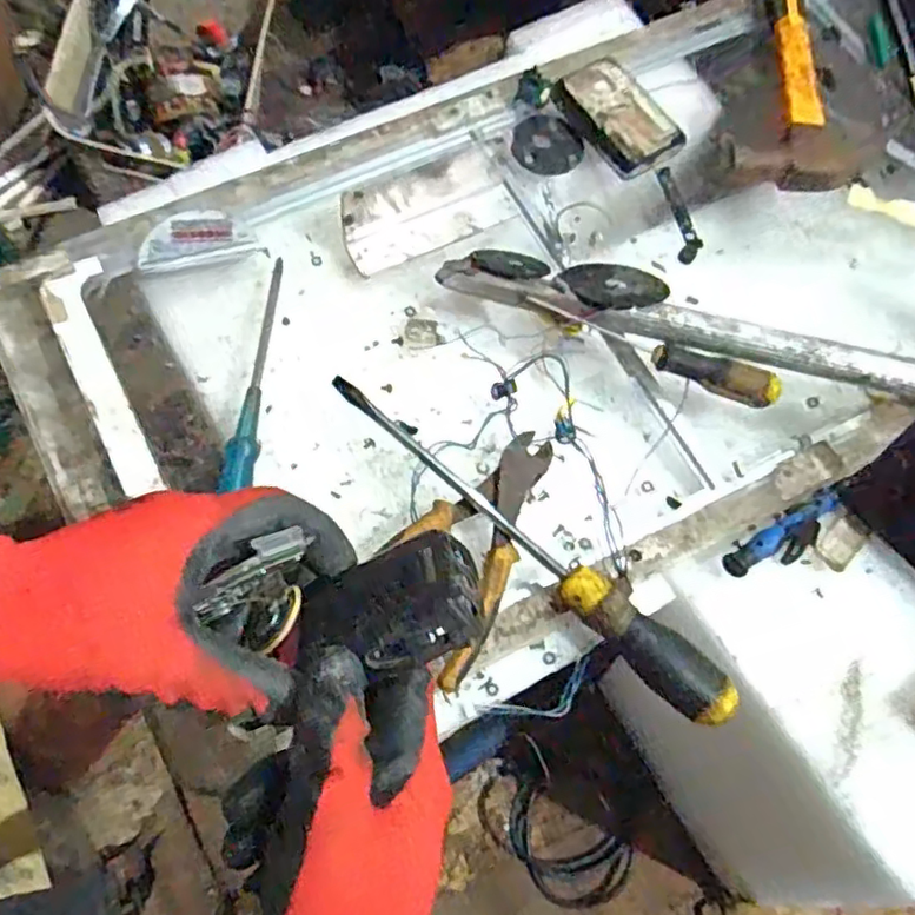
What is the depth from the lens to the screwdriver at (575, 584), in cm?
45.9
